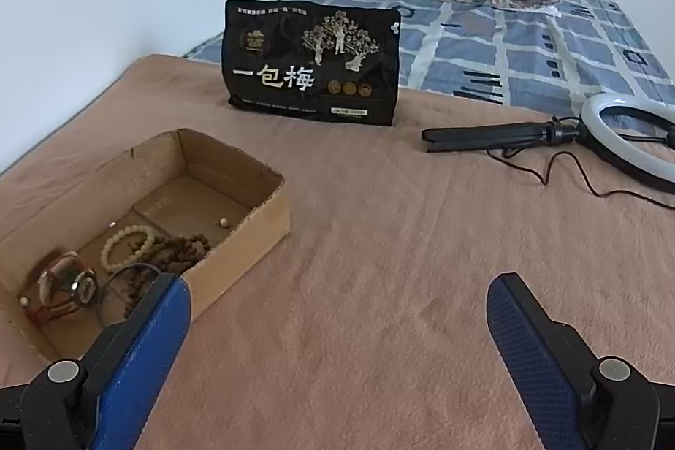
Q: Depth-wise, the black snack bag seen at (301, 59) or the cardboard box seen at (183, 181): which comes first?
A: cardboard box
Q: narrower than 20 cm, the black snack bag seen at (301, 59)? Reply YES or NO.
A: YES
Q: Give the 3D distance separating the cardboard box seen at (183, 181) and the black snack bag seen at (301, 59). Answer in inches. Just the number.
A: 8.4
